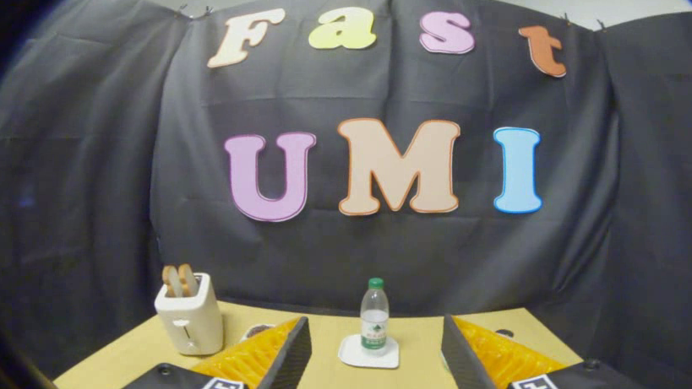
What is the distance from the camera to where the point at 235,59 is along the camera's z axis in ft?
2.82

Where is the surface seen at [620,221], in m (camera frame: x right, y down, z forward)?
(1.007, 0.091, 0.637)

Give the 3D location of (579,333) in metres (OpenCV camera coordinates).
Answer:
(0.948, 0.657, 0.688)

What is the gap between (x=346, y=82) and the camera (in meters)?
0.82

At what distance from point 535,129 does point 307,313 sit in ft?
3.49

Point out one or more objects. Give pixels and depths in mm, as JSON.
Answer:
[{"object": "white coaster", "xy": [360, 358], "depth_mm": 529}, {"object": "cream toaster", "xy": [190, 316], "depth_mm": 470}, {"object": "green cap", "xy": [376, 284], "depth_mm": 542}]

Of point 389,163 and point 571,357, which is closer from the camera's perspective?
point 571,357

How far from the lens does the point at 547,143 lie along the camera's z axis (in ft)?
2.46

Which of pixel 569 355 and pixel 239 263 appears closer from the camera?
pixel 569 355

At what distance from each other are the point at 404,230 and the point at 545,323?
0.71 metres

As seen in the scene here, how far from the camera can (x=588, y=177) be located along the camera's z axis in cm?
69.7

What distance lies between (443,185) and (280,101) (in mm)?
602

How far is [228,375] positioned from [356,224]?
0.77 metres

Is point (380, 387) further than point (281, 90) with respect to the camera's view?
No

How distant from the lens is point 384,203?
32.42 inches

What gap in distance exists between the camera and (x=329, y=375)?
0.47 m

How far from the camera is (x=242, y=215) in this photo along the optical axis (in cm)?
87.1

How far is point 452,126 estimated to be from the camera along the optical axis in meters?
0.79
